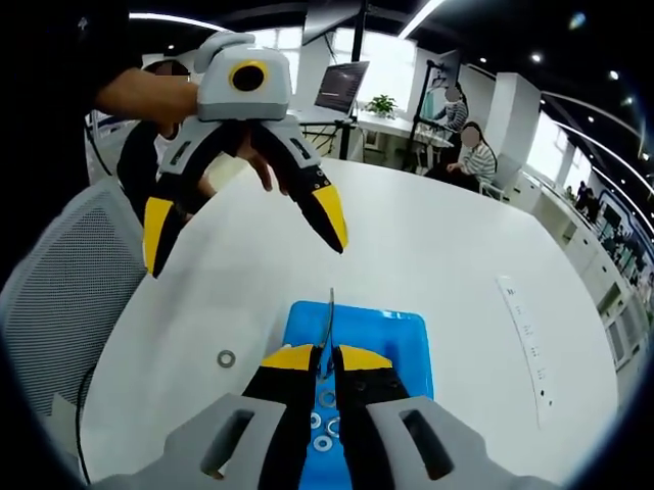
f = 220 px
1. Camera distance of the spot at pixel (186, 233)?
That's 0.309 m.
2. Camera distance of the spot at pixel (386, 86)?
That's 2.959 m.
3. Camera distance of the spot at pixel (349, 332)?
That's 0.201 m.
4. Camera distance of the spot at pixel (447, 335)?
That's 0.223 m.
